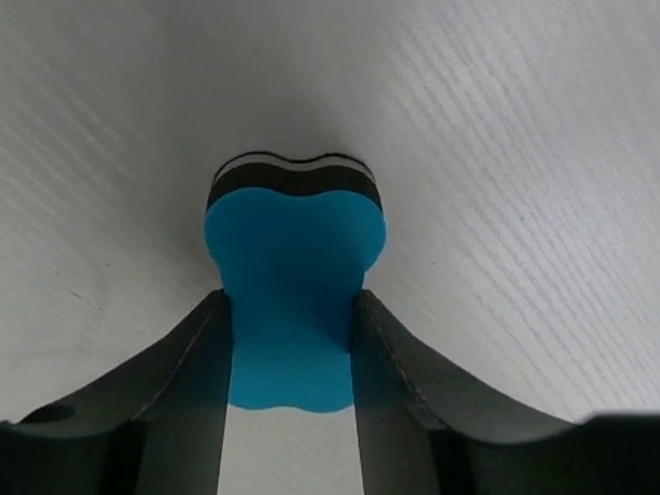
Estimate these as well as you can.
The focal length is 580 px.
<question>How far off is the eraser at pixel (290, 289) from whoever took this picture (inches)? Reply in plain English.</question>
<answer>The distance between the lens and the eraser at pixel (290, 289) is 5.4 inches.</answer>
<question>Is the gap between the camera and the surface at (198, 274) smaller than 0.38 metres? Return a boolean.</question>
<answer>true</answer>
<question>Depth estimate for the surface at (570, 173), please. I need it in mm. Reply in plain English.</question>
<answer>From the viewpoint of this photo, the surface at (570, 173) is 140 millimetres away.</answer>
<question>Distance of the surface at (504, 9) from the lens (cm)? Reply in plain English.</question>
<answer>From where the picture was taken, the surface at (504, 9) is about 11.7 centimetres away.</answer>
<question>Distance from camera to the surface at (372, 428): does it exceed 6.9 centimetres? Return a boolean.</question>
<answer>true</answer>
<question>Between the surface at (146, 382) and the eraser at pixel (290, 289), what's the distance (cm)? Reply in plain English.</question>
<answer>The eraser at pixel (290, 289) lies at a distance from the surface at (146, 382) of about 5.6 centimetres.</answer>
